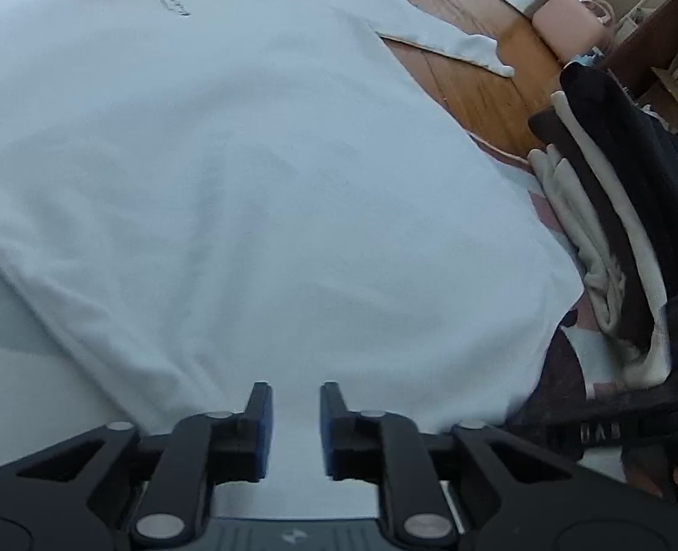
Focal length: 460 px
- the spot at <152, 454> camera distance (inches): 3
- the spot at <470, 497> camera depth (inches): 3
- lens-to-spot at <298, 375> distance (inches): 10
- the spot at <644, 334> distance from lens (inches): 19
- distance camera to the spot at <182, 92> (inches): 12
